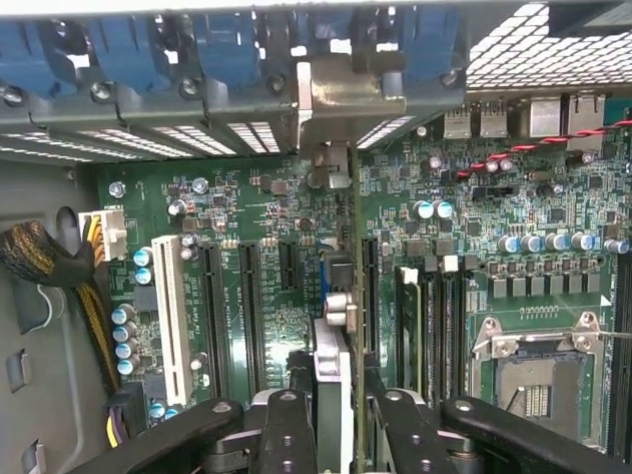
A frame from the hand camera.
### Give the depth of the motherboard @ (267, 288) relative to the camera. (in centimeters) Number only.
20.9

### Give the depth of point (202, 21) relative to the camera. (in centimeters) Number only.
7.6

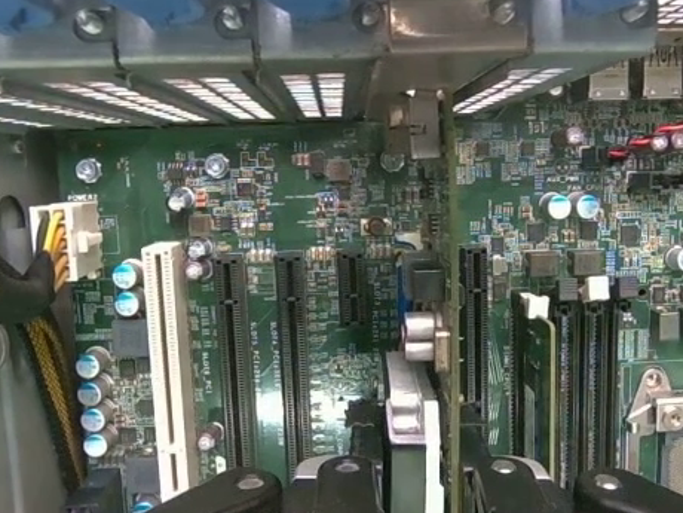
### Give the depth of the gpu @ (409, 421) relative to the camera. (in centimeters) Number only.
12.9

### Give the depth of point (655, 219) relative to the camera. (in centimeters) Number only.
19.9

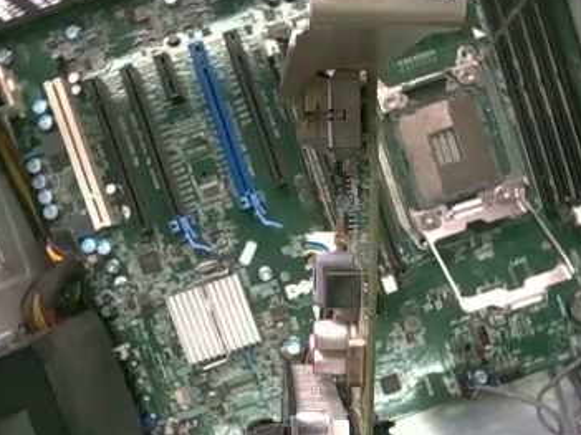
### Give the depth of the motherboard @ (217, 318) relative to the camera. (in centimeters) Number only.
37.0

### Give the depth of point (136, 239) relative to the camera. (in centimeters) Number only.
37.6

